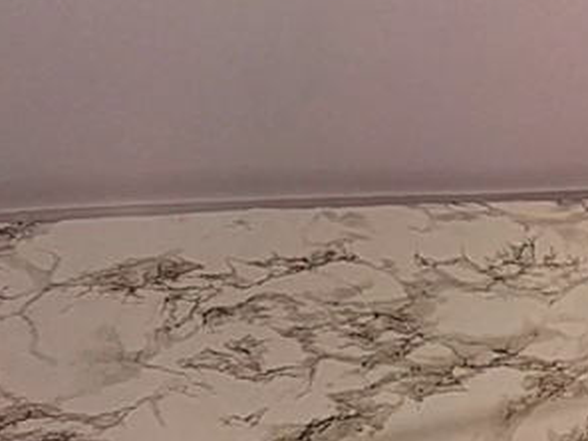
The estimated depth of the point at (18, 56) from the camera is 0.484 meters.
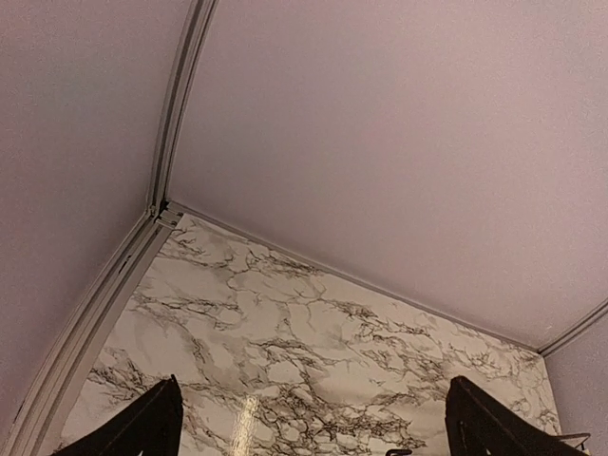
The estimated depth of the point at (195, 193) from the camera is 0.605 meters.
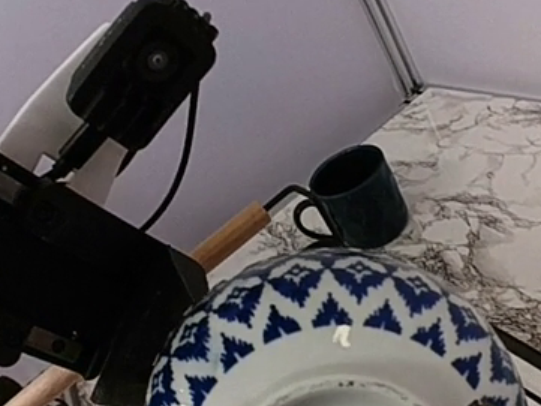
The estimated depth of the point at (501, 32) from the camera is 0.618 meters.
